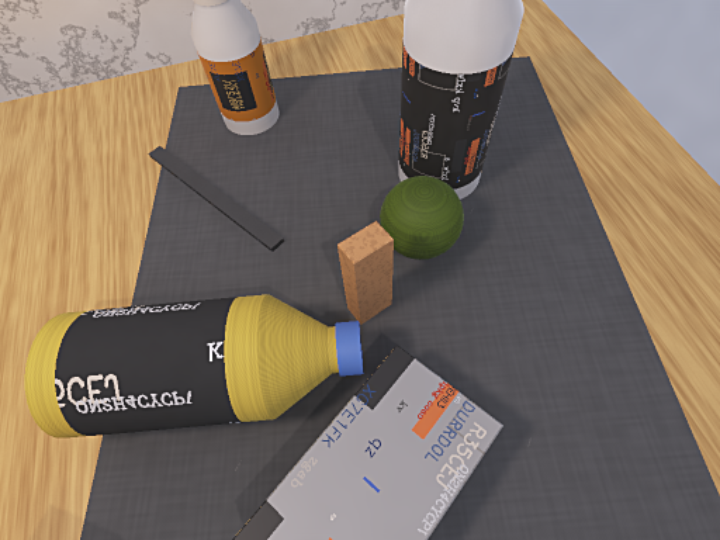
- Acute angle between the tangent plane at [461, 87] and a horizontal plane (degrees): 90
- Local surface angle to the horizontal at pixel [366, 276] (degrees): 90
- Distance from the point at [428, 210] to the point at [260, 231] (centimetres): 13.1
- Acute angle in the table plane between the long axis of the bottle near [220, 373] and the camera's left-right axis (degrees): 4
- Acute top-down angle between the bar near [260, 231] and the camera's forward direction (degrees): 44
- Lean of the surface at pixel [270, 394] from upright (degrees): 26
